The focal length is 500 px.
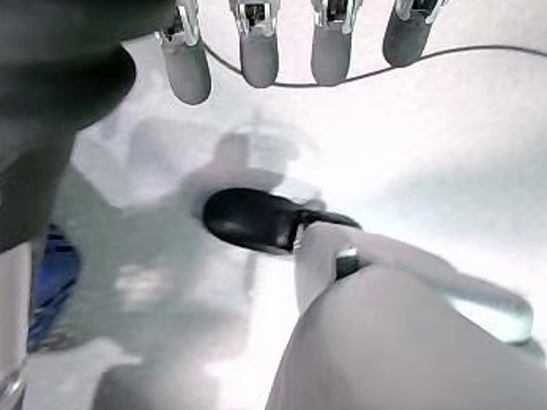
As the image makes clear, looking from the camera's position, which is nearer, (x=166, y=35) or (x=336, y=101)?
(x=166, y=35)

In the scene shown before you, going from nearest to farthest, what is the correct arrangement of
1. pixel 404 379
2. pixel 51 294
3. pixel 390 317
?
pixel 404 379 → pixel 390 317 → pixel 51 294

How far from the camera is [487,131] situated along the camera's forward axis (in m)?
0.610

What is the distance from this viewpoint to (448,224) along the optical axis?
2.030ft

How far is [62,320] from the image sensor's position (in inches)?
24.04

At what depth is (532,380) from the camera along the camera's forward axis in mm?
133

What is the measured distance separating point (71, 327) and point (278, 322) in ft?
0.814

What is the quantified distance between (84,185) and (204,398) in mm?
298

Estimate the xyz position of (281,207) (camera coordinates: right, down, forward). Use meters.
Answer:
(0.009, 0.003, 0.568)

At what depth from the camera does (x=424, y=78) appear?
60.6cm

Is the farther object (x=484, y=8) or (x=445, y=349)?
(x=484, y=8)

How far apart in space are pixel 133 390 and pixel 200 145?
1.018ft

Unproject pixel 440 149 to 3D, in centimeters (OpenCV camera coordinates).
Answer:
(20.6, -6.9, 61.2)

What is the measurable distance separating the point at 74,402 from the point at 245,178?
1.117 ft

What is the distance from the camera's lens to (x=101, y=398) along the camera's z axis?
622 millimetres

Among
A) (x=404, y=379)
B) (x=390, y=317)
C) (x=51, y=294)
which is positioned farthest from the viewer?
(x=51, y=294)

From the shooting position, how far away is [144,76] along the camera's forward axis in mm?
599

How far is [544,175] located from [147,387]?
0.554 metres

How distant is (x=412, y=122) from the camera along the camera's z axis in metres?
0.610

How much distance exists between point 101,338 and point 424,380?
555 mm

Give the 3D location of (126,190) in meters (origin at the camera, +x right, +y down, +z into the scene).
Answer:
(-0.176, -0.018, 0.604)

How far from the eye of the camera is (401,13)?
15.7 centimetres

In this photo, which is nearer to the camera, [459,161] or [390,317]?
[390,317]
